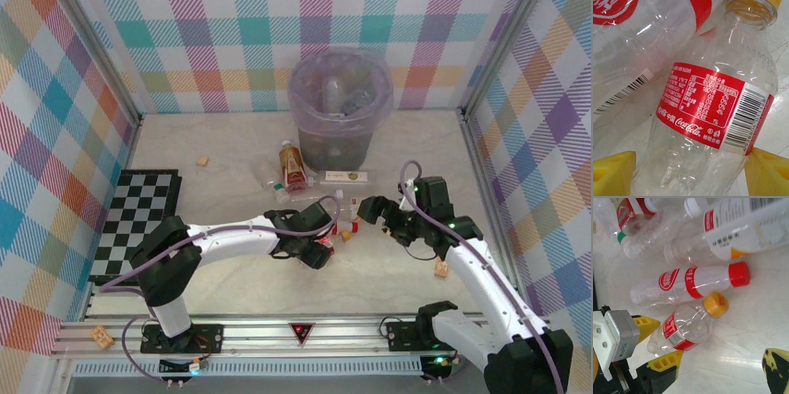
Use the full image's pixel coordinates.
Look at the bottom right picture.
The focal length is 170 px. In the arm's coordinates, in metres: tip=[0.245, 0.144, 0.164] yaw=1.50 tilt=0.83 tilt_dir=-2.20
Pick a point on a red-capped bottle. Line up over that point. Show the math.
Red-capped bottle: pixel (691, 284)
Going straight down, the gripper lands at: (763, 318)
Offset right in the picture ~ -0.076 m
Offset up in the picture ~ 0.043 m
Picture right, in the arm's axes = (cos(yaw), sin(yaw)) = (cos(1.50), sin(1.50)) = (0.071, 0.997)
Picture up, in the arm's axes = (-sin(yaw), cos(yaw)) = (-0.997, 0.071)
Move = offset right * picture right + offset up * picture up = -0.076 * (0.071, 0.997) + 0.043 * (-0.997, 0.071) = (-0.048, -0.073) m
Goal = tip + move = (0.245, 0.144) + (-0.048, -0.073) = (0.197, 0.071) m
Length of the move = sqrt((-0.048)**2 + (-0.073)**2) = 0.087 m
Already lined up (within 0.02 m)? 0.087 >= 0.02, so no
